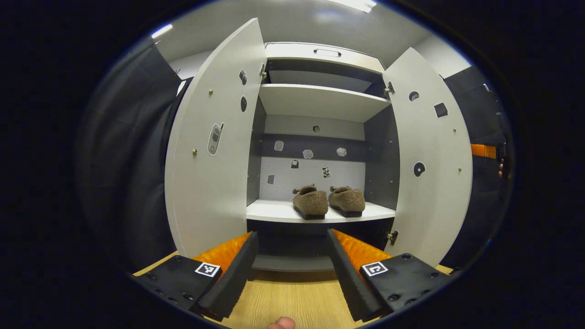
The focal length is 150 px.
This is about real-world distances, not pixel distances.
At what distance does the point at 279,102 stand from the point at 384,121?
493 mm

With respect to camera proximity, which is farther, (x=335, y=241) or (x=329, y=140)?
(x=329, y=140)

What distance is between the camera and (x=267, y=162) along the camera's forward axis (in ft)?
2.429

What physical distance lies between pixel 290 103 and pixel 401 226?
2.392 feet

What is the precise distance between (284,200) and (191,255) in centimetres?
61.8

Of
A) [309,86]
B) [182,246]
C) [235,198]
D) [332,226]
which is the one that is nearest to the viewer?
[182,246]

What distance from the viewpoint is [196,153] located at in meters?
0.170

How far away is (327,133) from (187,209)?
732 mm

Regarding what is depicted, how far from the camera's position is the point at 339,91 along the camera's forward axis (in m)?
0.476

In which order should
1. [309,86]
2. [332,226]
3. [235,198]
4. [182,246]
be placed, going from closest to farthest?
[182,246] < [235,198] < [309,86] < [332,226]

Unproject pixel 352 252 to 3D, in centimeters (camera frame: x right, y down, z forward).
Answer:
(5.2, 8.2, 9.8)

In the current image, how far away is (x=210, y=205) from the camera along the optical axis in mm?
210

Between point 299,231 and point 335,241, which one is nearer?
point 335,241

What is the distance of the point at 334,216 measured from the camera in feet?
1.362

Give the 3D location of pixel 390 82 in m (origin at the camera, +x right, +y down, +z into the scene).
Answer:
(0.422, -0.412, 0.420)

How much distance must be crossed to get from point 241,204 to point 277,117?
565 mm

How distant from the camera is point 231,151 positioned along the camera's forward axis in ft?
0.986

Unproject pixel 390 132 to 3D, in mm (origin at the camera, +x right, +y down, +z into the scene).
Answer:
(419, -169, 509)

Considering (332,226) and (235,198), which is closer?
(235,198)

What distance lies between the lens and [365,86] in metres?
0.607

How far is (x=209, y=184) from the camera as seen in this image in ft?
0.690

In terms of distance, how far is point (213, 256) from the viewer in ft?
0.285

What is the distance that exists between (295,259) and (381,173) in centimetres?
55.4
